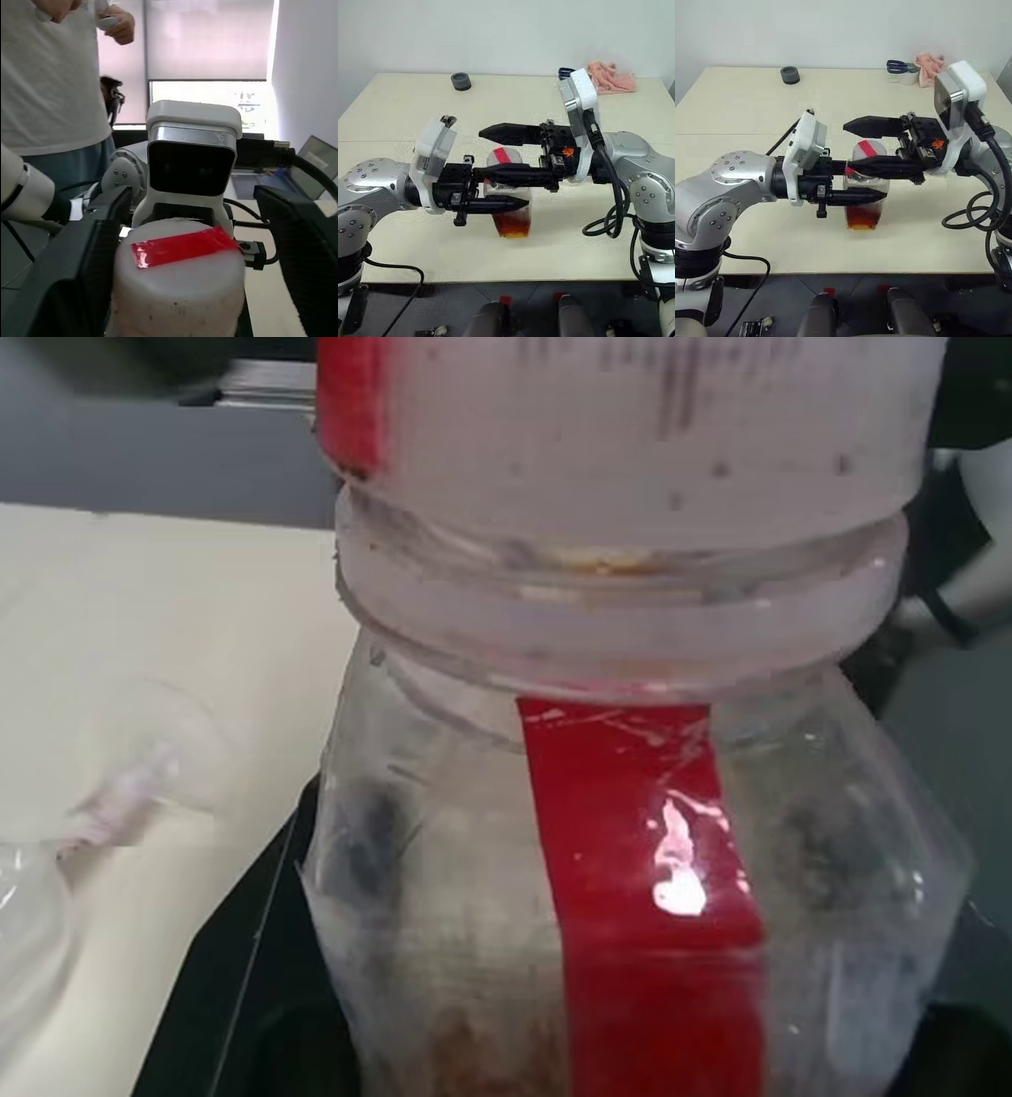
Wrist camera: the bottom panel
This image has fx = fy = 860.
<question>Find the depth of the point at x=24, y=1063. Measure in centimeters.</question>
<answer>28.1 cm</answer>
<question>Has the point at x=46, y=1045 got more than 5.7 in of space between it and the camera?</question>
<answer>yep</answer>
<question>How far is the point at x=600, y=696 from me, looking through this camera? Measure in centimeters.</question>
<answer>5.8 cm</answer>
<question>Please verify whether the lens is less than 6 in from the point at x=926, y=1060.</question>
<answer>yep</answer>
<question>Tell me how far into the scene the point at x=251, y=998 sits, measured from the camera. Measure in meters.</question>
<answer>0.060 m</answer>
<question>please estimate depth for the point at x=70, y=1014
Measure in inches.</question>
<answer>11.7 in</answer>
